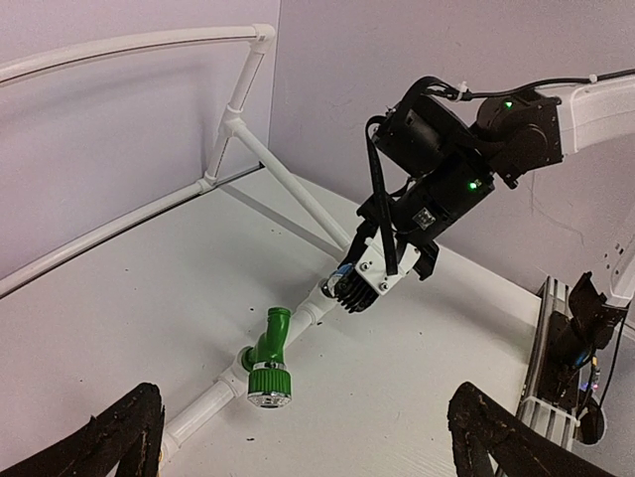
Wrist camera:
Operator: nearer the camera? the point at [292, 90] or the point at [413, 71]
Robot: the point at [413, 71]
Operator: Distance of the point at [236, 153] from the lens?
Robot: around 77.4 centimetres
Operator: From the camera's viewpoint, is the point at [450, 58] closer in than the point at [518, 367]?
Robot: no
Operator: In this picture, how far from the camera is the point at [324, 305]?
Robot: around 45.2 centimetres
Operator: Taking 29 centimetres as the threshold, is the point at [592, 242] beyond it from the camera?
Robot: yes
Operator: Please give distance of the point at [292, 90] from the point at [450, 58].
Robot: around 39.1 centimetres
